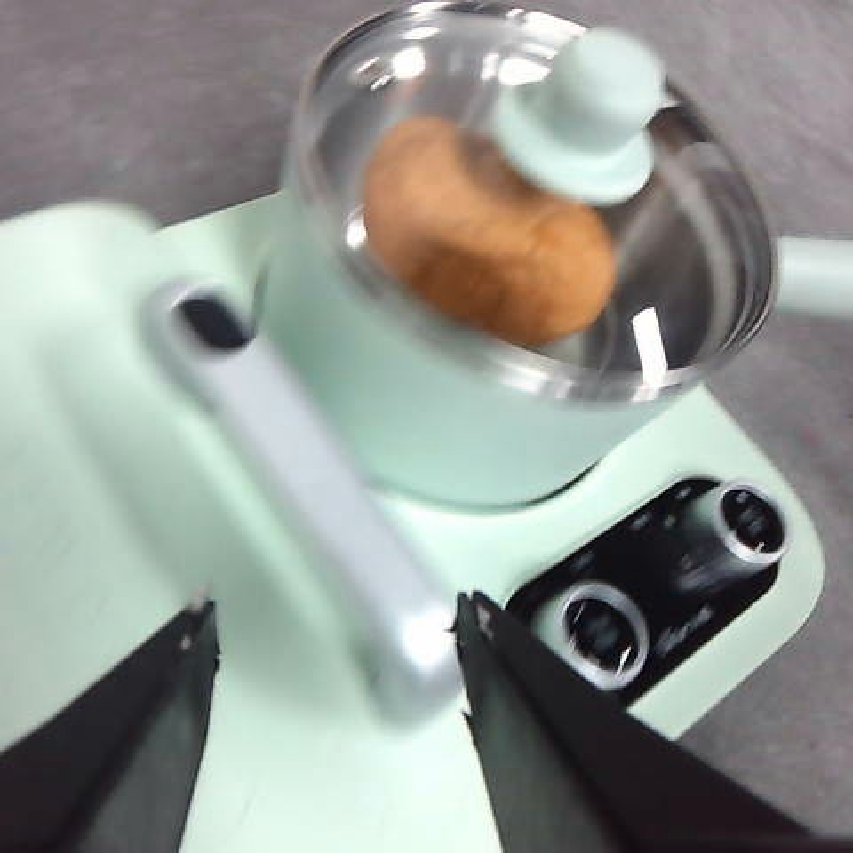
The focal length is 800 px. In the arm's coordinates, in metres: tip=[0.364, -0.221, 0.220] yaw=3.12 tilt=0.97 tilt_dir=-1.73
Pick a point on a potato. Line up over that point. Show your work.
Potato: pixel (484, 226)
Going straight down, the gripper lands at: (267, 764)
Error right in the picture ≈ 0.055 m
Error up in the picture ≈ 0.151 m
Picture right, in the arm's axes = (cos(yaw), sin(yaw)) = (cos(3.12), sin(3.12)) = (-1.000, 0.022)
Picture up, in the arm's axes = (-sin(yaw), cos(yaw)) = (-0.022, -1.000)
Move = error right × picture right + error up × picture up = 0.055 × (-1.000, 0.022) + 0.151 × (-0.022, -1.000) = (-0.058, -0.150) m
Target = tip + move = (0.364, -0.221) + (-0.058, -0.150) = (0.306, -0.371) m
Length of the move = √((-0.058)² + (-0.150)²) = 0.161 m
Lined up already (within 0.02 m)? 0.161 ≥ 0.02, so no
